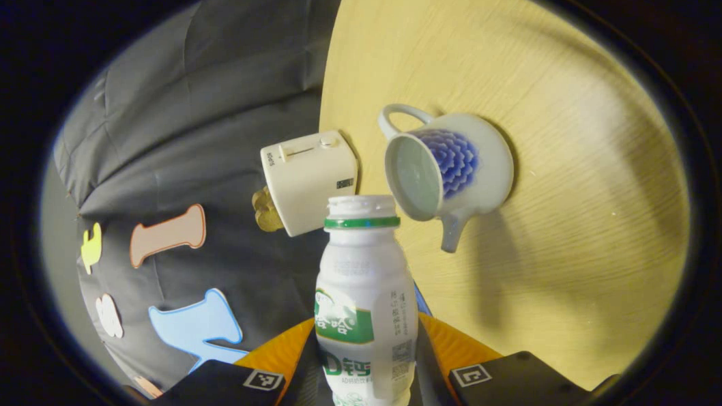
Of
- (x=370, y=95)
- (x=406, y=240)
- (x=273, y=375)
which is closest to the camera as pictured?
(x=273, y=375)

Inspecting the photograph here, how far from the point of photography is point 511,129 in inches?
5.24

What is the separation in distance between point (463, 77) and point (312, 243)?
0.51m

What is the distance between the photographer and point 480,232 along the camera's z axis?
201 millimetres

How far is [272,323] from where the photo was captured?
16.11 inches

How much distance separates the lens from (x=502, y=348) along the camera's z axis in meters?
0.18

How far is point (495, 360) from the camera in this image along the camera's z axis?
54mm

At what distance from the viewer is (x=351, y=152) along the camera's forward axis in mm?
403

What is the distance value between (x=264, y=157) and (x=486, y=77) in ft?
1.21

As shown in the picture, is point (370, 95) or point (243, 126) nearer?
point (370, 95)

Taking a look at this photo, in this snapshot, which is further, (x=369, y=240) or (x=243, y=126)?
(x=243, y=126)

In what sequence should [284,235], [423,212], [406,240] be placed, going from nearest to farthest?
[423,212] → [406,240] → [284,235]

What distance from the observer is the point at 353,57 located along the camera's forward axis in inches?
11.61

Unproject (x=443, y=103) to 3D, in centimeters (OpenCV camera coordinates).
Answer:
(7.9, -11.2, 18.2)

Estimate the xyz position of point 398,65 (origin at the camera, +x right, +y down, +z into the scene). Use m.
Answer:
(0.044, -0.189, 0.211)

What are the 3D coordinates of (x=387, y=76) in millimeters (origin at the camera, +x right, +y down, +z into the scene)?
(33, -188, 238)

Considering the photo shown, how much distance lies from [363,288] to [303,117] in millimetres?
715

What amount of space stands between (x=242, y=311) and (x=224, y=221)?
27.6cm

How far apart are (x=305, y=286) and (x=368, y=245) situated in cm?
45.5

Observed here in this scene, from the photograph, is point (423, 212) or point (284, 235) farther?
point (284, 235)

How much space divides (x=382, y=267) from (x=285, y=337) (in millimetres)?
73

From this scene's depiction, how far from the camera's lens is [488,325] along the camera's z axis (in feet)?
0.67

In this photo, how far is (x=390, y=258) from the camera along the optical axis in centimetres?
9.7
